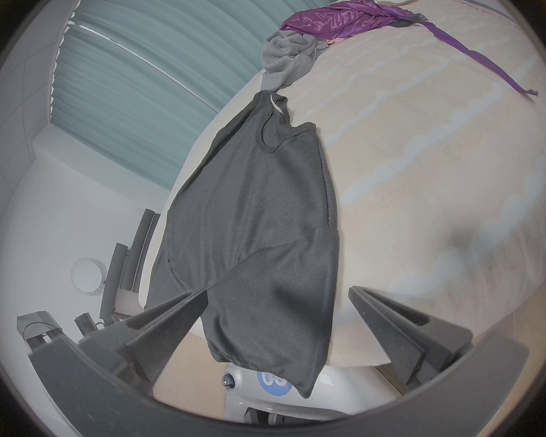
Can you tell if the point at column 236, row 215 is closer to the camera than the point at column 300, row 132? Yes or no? no
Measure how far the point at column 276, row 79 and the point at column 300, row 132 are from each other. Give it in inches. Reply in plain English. ~10.4 in
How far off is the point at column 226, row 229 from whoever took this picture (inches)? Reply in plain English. It's 8.2 in away.
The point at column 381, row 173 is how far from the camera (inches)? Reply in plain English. Somewhere near 3.9 in.
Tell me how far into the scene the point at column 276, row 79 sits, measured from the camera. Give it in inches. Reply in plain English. Around 11.7 in.
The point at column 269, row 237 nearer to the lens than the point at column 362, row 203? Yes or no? no
